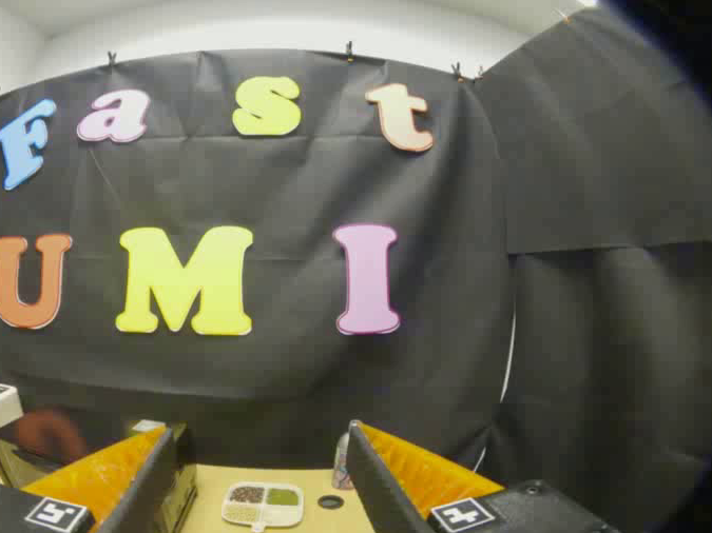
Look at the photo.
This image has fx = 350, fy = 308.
Question: Compared to the oven seen at [44, 447], how much farther from the lens is point [46, 171]?
(a) 21.7 centimeters (b) 12.8 centimeters (c) 36.7 centimeters (d) 62.3 centimeters
Answer: (c) 36.7 centimeters

Question: Compared to point [244, 387], how much farther from the lens is point [410, 64]?
(a) 26.3 centimeters (b) 9.1 centimeters (c) 5.4 centimeters (d) 15.5 centimeters
Answer: (a) 26.3 centimeters

Question: Compared to point [123, 127], how much farther from the lens is point [288, 86]?
(a) 8.3 centimeters (b) 15.5 centimeters
Answer: (b) 15.5 centimeters

Question: how far is the oven seen at [44, 447] from point [116, 154] in real life
(a) 160.2 centimeters (b) 87.0 centimeters
Answer: (b) 87.0 centimeters

Question: Please give distance of point [410, 64] from point [288, 86].
(a) 100.1 centimeters (b) 47.5 centimeters
Answer: (b) 47.5 centimeters

Question: What depth would a depth sensor at the camera report for point [116, 154]?
(a) 150.7 centimeters (b) 73.5 centimeters (c) 51.3 centimeters (d) 105.3 centimeters
Answer: (b) 73.5 centimeters

Question: Distance of point [314, 332] from the lens?
(a) 38.7 centimeters (b) 162.9 centimeters (c) 79.5 centimeters
Answer: (c) 79.5 centimeters

